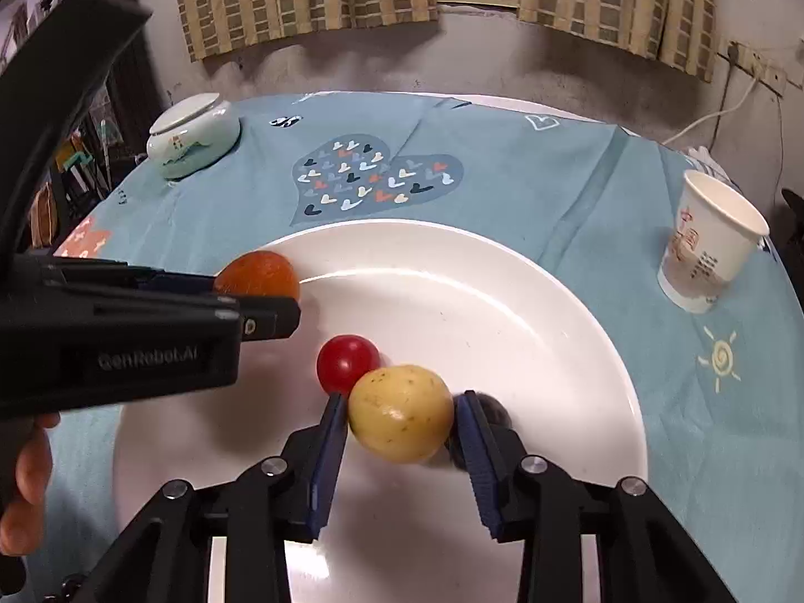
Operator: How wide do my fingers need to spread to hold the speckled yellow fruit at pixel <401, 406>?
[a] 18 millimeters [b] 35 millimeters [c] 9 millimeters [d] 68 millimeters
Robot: [b] 35 millimeters
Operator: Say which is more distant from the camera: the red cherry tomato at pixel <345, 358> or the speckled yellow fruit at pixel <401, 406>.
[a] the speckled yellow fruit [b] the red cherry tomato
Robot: [b] the red cherry tomato
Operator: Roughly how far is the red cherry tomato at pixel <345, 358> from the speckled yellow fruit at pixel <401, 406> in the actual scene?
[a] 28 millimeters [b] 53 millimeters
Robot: [b] 53 millimeters
